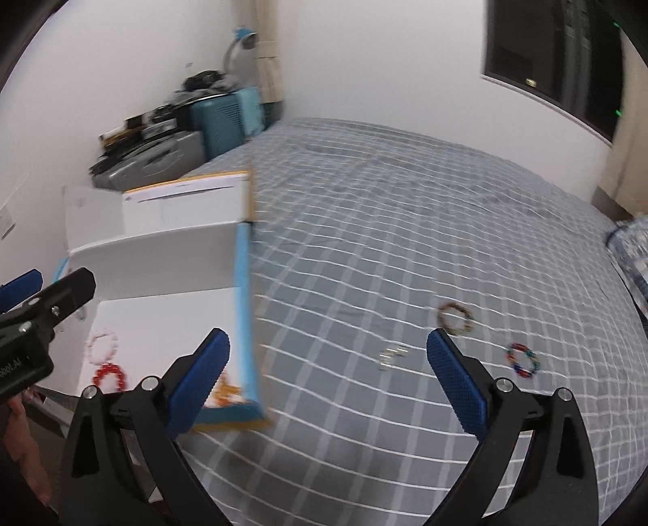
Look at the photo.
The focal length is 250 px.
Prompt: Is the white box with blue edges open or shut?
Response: It's open.

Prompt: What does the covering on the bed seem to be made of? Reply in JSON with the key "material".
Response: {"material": "fabric"}

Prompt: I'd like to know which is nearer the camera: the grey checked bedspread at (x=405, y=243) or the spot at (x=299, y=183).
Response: grey checked bedspread at (x=405, y=243)

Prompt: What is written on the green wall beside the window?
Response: The wall beside the window is white, not green, and no writing is visible on it.

